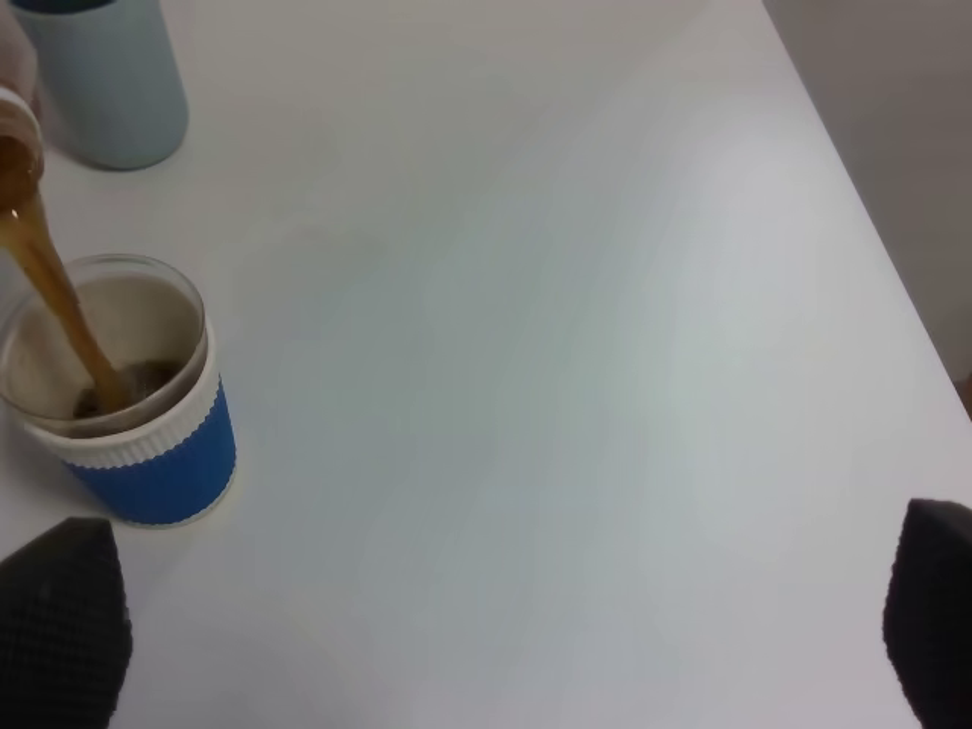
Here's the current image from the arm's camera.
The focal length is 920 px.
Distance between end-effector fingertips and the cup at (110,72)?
41.6 centimetres

